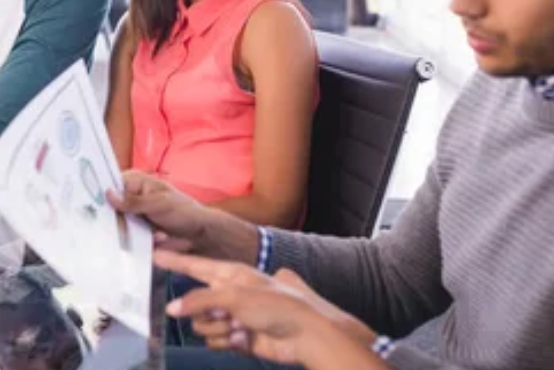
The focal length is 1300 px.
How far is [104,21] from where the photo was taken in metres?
3.05

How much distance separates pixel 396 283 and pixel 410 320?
6cm

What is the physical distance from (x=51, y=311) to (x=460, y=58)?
3664mm

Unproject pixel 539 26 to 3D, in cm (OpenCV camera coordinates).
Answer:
(29, -17, 144)

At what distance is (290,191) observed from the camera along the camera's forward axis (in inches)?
95.1

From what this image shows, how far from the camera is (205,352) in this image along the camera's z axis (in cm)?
175

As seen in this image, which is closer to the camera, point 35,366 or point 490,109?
point 35,366

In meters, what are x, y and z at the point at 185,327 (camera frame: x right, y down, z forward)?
(-0.12, 0.19, 1.75)

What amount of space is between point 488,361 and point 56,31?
5.40ft

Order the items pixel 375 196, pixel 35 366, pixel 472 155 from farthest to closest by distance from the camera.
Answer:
pixel 375 196
pixel 472 155
pixel 35 366

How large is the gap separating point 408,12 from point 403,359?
4.35 metres

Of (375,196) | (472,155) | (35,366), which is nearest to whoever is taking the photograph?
(35,366)

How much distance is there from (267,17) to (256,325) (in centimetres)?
129

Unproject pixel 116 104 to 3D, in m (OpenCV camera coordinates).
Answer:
(-0.34, -0.17, 2.76)

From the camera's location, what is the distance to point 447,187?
5.57ft

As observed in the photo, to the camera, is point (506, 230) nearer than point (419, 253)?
Yes

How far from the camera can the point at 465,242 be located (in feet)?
5.26

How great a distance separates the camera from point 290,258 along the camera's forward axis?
6.00 ft

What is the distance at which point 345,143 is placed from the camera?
2.40 m

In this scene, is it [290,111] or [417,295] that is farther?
[290,111]

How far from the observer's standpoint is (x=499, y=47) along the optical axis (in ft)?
4.82

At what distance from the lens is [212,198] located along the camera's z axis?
8.24 feet

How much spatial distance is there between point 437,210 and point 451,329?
187 millimetres
